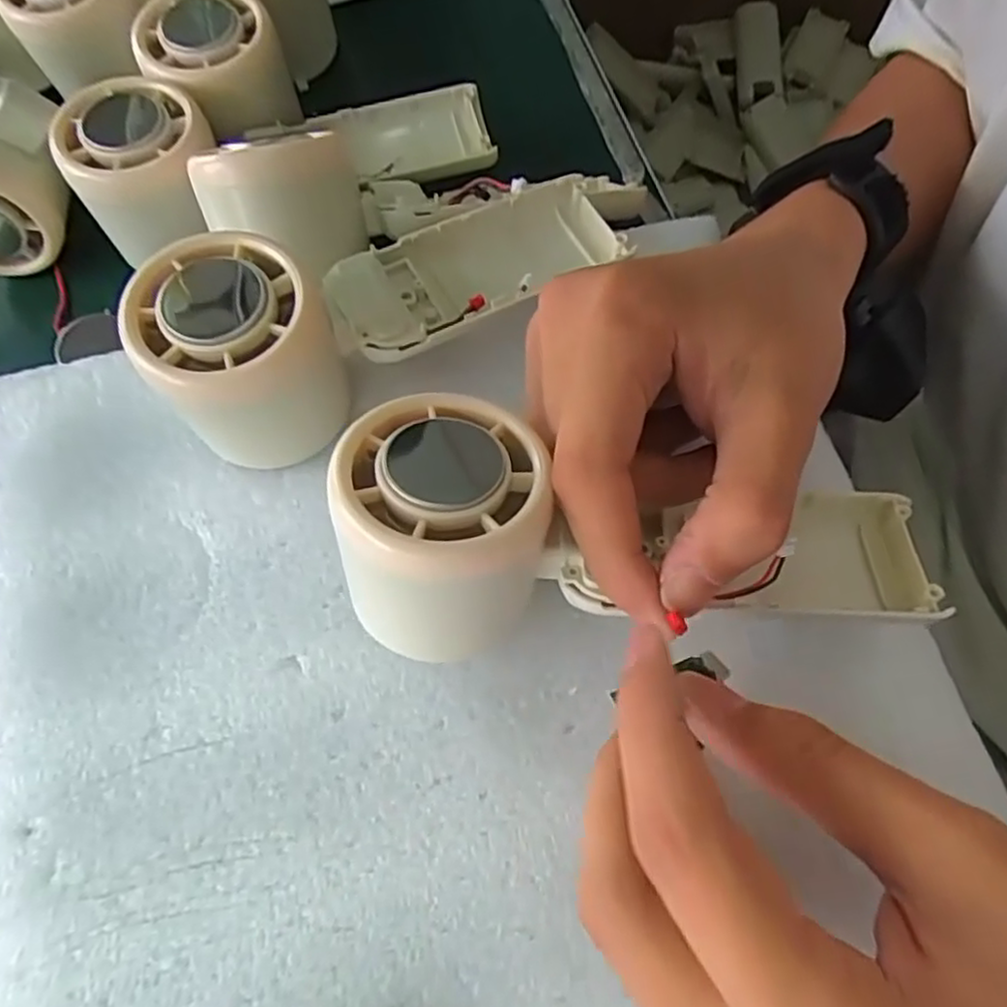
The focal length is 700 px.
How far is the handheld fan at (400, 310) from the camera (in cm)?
24.8
